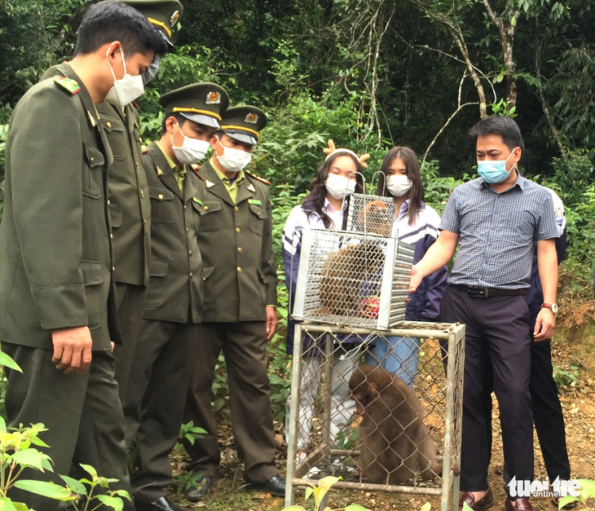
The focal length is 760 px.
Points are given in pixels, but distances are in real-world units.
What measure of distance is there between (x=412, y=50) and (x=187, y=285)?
31.4 feet

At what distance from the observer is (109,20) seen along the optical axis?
106 inches

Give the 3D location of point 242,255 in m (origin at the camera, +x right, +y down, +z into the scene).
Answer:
(-0.31, 0.00, 4.30)

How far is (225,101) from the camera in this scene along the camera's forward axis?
4199 millimetres

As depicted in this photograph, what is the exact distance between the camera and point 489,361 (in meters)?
4.09

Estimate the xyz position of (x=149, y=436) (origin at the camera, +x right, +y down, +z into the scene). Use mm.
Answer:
(-739, 904, 3791)

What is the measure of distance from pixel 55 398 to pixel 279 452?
2.53m

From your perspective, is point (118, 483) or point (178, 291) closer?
point (118, 483)

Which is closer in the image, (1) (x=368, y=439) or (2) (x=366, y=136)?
(1) (x=368, y=439)

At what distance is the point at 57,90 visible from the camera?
2.53 m

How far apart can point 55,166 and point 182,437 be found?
7.18 ft

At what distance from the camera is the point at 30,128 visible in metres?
2.47

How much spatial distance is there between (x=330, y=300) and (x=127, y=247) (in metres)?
0.90

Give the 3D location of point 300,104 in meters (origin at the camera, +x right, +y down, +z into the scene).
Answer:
(0.03, -1.74, 8.77)

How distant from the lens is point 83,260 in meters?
2.62

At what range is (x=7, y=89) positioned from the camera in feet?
32.0

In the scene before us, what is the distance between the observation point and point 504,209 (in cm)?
397

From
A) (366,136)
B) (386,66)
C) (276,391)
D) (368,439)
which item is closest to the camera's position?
(368,439)

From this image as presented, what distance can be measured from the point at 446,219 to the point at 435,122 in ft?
29.8

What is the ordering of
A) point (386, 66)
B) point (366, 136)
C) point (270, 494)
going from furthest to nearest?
point (386, 66)
point (366, 136)
point (270, 494)

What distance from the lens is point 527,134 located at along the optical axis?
12.2 metres

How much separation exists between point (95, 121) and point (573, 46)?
34.1 feet

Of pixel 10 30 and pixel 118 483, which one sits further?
pixel 10 30
